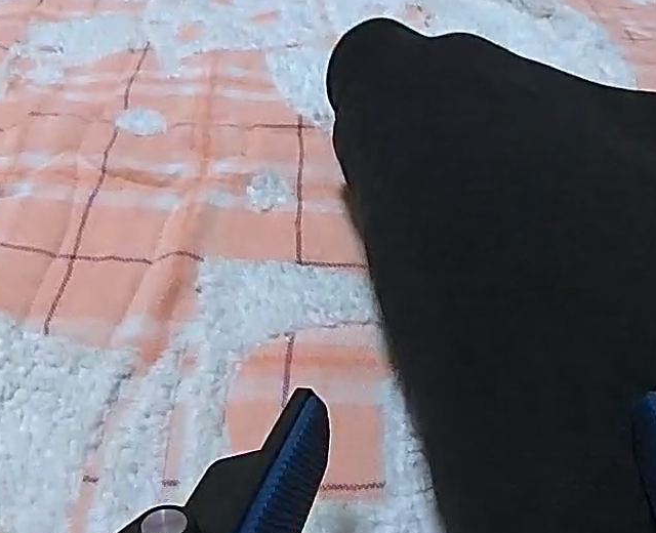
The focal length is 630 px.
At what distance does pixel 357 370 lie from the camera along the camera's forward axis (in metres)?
0.183

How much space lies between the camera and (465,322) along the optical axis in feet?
0.516

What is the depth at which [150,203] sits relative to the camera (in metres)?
0.222

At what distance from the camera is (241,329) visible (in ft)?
0.621

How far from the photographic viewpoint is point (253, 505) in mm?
87

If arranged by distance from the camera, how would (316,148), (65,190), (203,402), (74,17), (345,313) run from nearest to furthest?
(203,402) < (345,313) < (65,190) < (316,148) < (74,17)

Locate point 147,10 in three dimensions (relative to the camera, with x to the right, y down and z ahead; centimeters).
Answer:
(-11.0, -14.2, 33.3)

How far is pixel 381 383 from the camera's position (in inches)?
7.10

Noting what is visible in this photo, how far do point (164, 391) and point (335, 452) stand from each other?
5.1 centimetres

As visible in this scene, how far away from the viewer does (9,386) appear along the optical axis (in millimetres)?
168

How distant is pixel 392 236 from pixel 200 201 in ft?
0.249

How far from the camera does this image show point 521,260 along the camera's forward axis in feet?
0.524

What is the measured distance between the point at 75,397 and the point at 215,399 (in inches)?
1.64

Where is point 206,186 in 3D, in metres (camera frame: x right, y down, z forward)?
(-0.046, -0.029, 0.230)

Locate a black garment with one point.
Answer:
(612, 254)

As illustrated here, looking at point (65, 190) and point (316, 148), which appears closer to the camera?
point (65, 190)

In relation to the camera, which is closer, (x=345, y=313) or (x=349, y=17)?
(x=345, y=313)

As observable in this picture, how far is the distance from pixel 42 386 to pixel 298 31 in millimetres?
230

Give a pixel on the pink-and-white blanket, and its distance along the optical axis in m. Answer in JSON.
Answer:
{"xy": [17, 213], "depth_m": 0.213}
